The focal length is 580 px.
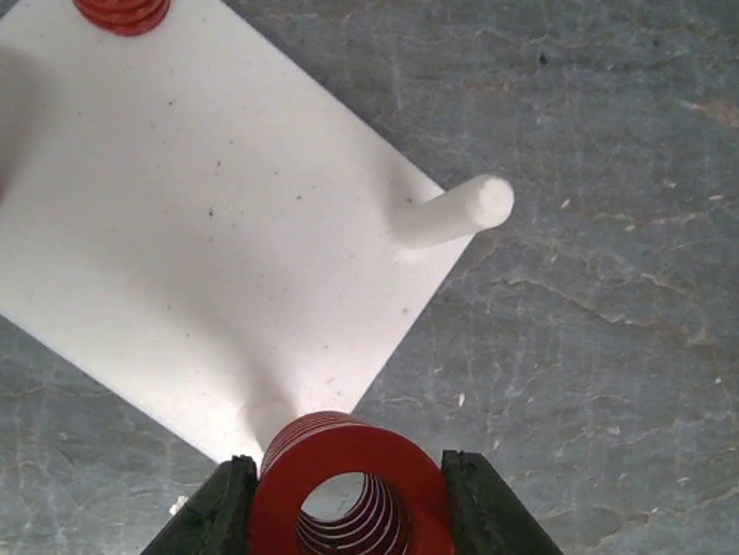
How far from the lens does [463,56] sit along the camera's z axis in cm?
23.4

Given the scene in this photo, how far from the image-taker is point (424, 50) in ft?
0.752

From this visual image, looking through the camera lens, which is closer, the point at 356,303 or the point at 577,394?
the point at 356,303

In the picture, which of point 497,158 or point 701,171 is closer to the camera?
point 497,158

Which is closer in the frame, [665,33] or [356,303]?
[356,303]

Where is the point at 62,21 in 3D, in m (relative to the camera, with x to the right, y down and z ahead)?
(-0.097, -0.080, 0.182)

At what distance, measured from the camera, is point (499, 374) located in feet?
0.738

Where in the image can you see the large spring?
(351, 533)

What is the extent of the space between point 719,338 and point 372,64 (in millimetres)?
191

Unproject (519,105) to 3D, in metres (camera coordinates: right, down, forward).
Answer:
(0.061, -0.069, 0.238)

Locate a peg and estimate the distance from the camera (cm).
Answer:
(261, 424), 18.8 cm

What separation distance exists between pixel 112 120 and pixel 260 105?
47 millimetres

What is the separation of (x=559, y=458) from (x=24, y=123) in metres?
0.225

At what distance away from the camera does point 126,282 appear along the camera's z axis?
0.591 feet

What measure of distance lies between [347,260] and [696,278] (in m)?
0.162

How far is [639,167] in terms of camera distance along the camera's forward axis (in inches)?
9.91

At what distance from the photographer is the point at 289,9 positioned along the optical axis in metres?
0.216

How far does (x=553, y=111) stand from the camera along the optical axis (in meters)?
0.242

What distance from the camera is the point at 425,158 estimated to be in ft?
0.738
